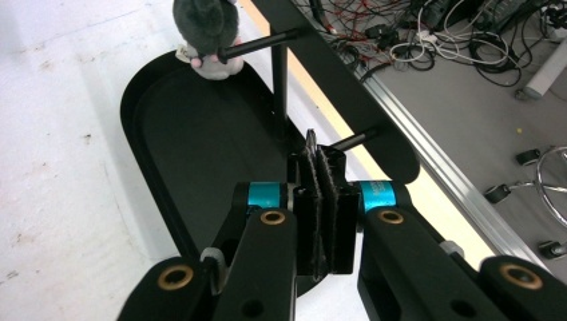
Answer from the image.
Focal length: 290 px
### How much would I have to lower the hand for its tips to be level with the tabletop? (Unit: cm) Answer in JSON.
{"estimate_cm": 18.6}

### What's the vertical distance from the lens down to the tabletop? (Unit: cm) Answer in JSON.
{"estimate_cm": 29.0}

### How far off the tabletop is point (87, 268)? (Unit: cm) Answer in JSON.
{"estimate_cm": 0.0}

